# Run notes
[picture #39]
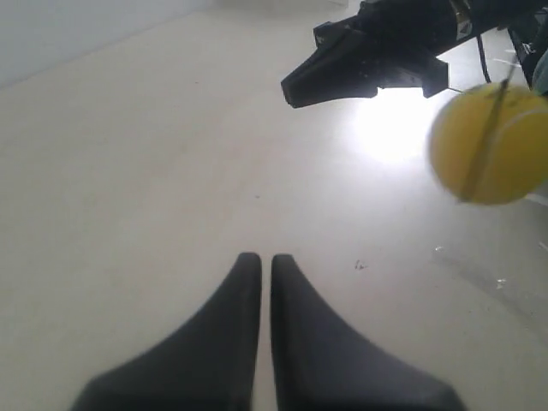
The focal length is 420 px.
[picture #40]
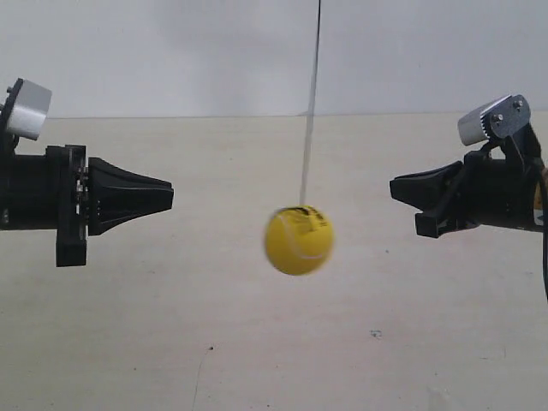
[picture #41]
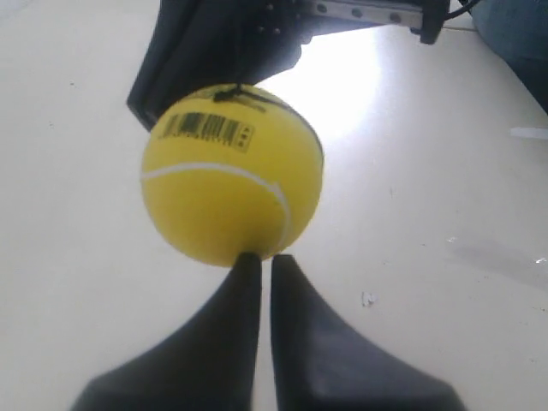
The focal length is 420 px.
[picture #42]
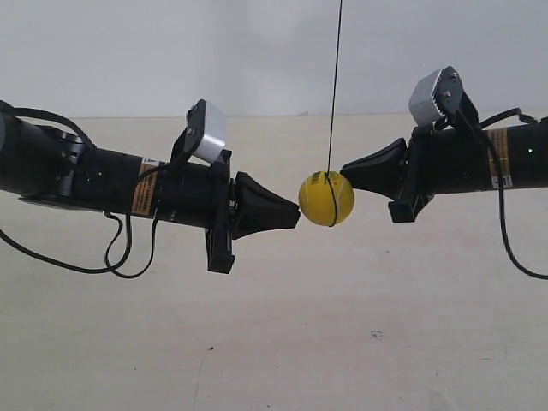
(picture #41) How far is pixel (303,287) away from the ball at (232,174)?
Approx. 1.6 in
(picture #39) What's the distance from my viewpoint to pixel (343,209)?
Approx. 17.6 in
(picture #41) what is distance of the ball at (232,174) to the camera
Approx. 4.8 in
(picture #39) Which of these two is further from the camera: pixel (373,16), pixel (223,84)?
Pixel (223,84)
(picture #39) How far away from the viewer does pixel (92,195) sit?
Approx. 15.8 in
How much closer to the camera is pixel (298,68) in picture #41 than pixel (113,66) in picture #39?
4.1 in
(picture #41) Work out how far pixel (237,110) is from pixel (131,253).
Approx. 7.8 in
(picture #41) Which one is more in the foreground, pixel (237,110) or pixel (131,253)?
Pixel (237,110)
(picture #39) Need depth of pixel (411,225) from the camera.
Approx. 17.6 in
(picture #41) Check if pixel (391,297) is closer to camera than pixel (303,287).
No
